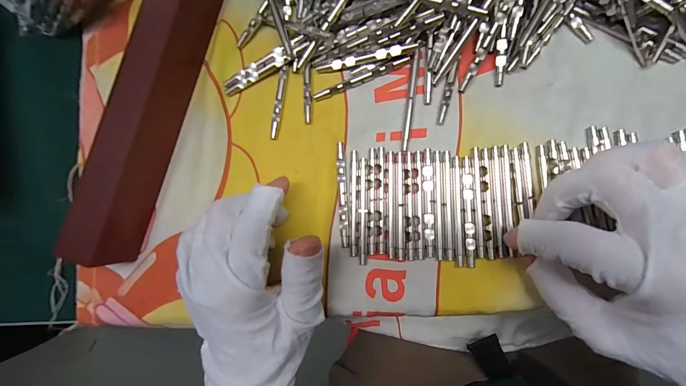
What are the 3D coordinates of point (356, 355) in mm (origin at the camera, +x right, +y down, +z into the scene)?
(15, 185, 359)

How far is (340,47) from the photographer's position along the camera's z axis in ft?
0.685

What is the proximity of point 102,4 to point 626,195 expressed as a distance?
35.3 centimetres

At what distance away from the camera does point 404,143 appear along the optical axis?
0.669 feet

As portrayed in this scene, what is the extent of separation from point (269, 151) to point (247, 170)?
0.021m

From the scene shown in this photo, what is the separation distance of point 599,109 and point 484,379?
0.260m

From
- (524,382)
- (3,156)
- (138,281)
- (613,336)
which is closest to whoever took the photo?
(613,336)

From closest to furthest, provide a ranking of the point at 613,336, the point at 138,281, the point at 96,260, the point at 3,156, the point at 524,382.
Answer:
the point at 613,336
the point at 96,260
the point at 138,281
the point at 3,156
the point at 524,382

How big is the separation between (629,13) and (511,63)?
64 millimetres

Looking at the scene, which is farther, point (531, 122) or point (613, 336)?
point (531, 122)

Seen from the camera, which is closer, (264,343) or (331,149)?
(264,343)

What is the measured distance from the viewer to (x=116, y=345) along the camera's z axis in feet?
3.661

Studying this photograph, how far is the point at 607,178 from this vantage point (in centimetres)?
13.8

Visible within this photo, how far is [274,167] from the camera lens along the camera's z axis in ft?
0.706

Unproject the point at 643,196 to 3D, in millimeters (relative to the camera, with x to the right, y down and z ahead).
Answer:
(127, 1, 132)

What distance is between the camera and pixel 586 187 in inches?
5.69

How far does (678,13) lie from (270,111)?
0.249 meters

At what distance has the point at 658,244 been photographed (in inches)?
4.96

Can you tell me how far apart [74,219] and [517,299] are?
0.882 feet

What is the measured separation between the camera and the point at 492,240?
0.630ft

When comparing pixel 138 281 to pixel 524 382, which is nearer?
pixel 138 281

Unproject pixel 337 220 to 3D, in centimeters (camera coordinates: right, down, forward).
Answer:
(-0.4, 1.8, 20.6)

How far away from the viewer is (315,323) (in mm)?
177
